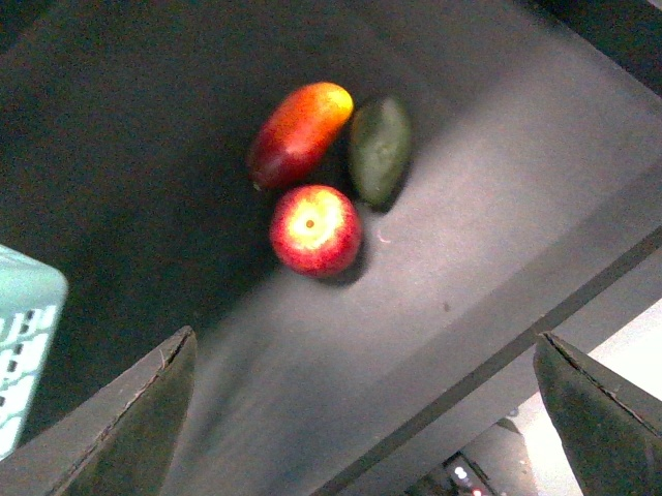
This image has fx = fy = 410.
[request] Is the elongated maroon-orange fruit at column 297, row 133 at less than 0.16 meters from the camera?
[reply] No.
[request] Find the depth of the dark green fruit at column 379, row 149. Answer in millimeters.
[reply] Close to 356 millimeters.
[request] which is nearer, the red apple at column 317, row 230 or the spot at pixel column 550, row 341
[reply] That would be the spot at pixel column 550, row 341.
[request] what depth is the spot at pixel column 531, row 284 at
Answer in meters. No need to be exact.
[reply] Close to 0.34 meters.
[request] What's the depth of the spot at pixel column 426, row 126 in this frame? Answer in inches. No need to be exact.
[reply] I'd say 15 inches.
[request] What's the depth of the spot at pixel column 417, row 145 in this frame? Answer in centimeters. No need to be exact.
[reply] It's roughly 39 centimeters from the lens.
